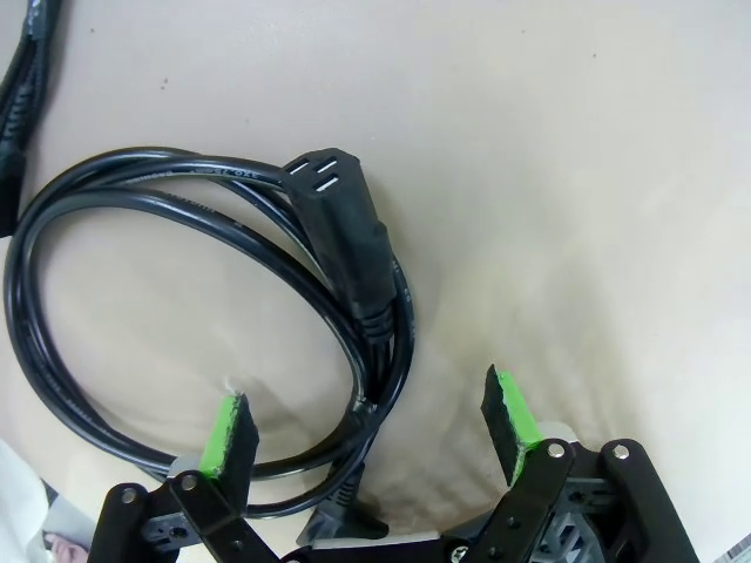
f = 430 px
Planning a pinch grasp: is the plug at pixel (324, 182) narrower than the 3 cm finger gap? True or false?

true

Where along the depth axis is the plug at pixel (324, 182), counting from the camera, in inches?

Close to 3.7 in.

